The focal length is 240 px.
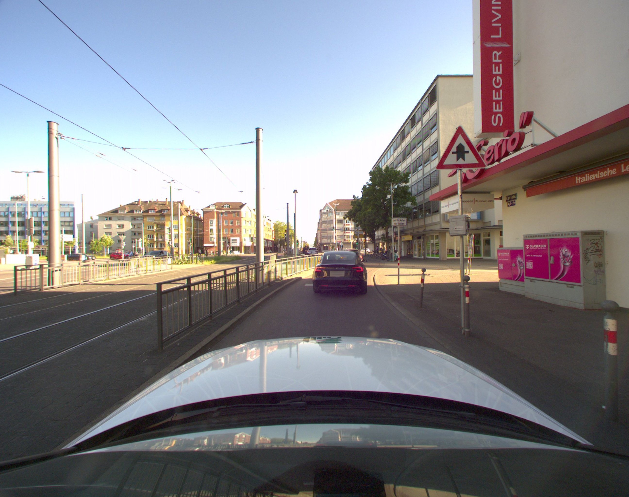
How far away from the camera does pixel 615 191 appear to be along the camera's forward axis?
4.98 m

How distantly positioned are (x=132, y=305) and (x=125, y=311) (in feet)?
2.57

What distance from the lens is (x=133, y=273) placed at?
14448 millimetres

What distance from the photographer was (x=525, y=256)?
257 inches

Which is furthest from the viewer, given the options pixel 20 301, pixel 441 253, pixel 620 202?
pixel 441 253

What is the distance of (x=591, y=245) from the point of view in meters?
5.19

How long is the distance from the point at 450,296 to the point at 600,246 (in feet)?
10.7

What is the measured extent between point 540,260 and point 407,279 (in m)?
5.21

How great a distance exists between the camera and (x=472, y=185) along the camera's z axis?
758cm

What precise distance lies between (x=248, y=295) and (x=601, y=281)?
27.9 ft

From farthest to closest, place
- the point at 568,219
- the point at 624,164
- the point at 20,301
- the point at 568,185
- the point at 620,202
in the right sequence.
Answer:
the point at 20,301 > the point at 568,219 > the point at 568,185 > the point at 620,202 > the point at 624,164

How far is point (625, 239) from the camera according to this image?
4804 millimetres

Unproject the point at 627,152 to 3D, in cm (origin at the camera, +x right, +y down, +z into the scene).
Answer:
(597, -180, 455)

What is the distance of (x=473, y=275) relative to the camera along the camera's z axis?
11.9 metres

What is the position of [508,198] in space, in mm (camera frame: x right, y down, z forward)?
(6151, -1542, 7629)

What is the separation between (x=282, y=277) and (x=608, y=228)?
9657mm

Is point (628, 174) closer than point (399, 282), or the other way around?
point (628, 174)

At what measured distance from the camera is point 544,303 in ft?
19.1

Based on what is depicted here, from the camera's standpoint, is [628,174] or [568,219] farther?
[568,219]

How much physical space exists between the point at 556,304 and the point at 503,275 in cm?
192

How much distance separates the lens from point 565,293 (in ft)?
18.1

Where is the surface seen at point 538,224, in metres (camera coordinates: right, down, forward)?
(6.23, -0.64, 6.66)

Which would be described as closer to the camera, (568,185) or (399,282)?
(568,185)
